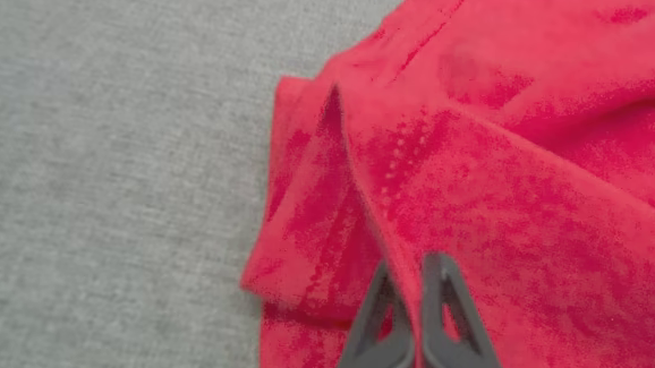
What is the distance between the camera and the spot at (137, 268)? Tell me briefly.
Depth: 12.4 centimetres.
What depth does the camera see the spot at (217, 104) at? Tell me briefly.
Estimated at 15.9 centimetres.
Please tell me whether the spot at (539, 10) or the spot at (572, 88) is farther from the camera. Tell me briefly.
The spot at (539, 10), I'd say.
